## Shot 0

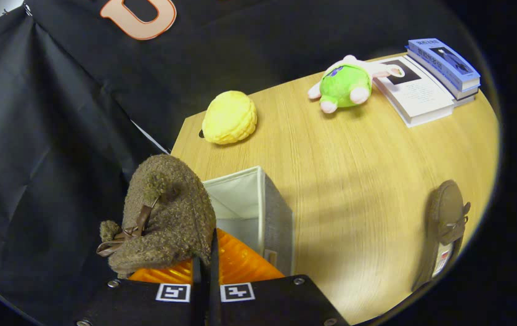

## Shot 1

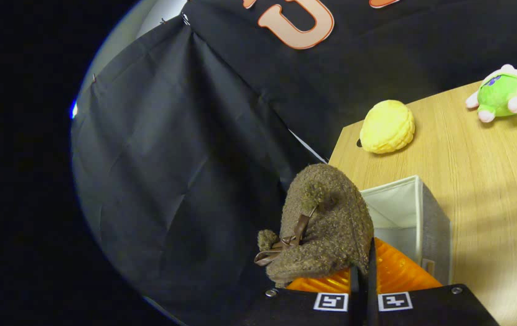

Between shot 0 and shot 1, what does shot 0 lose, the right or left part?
Left.
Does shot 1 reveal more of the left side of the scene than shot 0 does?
Yes.
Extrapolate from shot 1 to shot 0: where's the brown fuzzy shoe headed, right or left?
Left.
